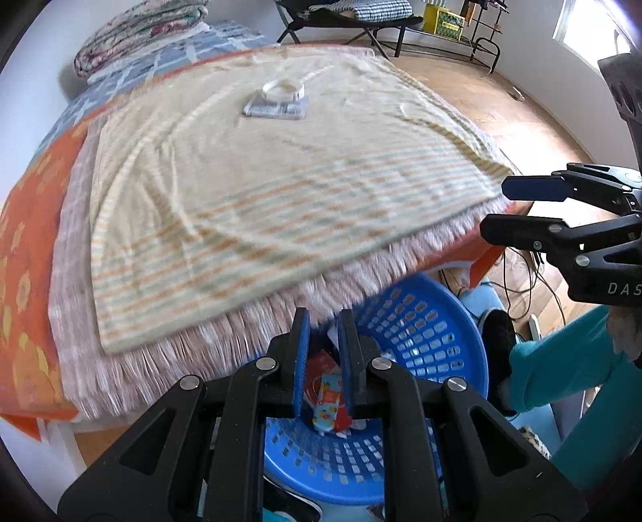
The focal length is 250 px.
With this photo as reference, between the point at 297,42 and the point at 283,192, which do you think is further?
the point at 297,42

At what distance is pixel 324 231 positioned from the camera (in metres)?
0.195

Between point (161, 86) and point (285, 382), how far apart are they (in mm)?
514

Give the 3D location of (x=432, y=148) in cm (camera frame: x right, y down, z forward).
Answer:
(13.6, -13.0, 26.5)

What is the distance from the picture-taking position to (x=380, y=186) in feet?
0.733

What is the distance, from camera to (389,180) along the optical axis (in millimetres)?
230

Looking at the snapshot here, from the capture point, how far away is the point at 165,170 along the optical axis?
0.212 m

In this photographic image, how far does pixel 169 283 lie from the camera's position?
16.4 centimetres

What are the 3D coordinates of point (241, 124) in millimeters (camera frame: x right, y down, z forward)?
(-96, -153, 253)

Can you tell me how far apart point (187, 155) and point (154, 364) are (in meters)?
0.207

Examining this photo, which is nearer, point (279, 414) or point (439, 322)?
point (279, 414)

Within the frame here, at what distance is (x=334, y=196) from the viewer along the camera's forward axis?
21.2 cm

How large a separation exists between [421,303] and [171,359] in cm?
25.5

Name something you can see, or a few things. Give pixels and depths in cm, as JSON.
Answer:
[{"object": "blue basket", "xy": [437, 345], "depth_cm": 27.3}]

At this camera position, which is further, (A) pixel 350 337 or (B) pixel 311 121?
(B) pixel 311 121

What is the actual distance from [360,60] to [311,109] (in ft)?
0.903

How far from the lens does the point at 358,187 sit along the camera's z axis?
0.220 m

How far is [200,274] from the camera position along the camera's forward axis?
0.559ft
